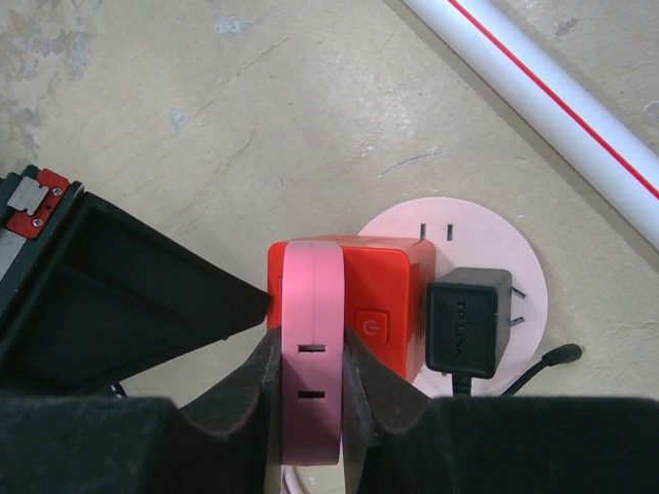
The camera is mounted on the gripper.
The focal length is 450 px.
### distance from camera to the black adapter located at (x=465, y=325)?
16.3 centimeters

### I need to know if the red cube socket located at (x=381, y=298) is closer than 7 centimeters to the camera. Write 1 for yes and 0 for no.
0

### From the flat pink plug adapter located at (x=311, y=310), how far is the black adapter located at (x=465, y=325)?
7.3 centimeters

